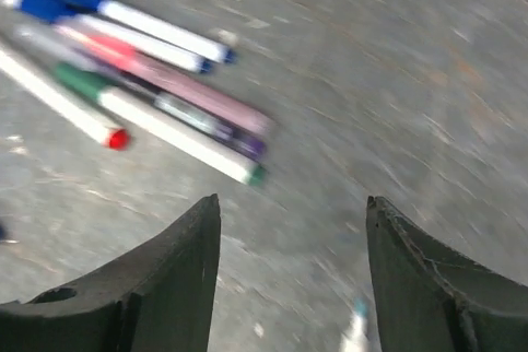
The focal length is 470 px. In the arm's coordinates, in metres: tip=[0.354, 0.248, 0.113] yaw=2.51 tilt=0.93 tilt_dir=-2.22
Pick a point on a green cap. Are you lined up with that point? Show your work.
Green cap: at (88, 84)
Spot straight below the gripper: (291, 191)
Offset right in the image ≈ -0.106 m
Offset up in the image ≈ 0.055 m
Image right, in the arm's axes = (cos(yaw), sin(yaw)) = (cos(2.51), sin(2.51)) = (-0.807, 0.590)
Image up, in the arm's axes = (-sin(yaw), cos(yaw)) = (-0.590, -0.807)
Move = offset right × image right + offset up × image up = -0.106 × (-0.807, 0.590) + 0.055 × (-0.590, -0.807) = (0.053, -0.107) m
Target = tip + move = (0.354, 0.248) + (0.053, -0.107) = (0.407, 0.141) m
Length of the move = √(0.053² + (-0.107)²) = 0.119 m
Lined up (within 0.02 m)? 0.119 ≥ 0.02, so no
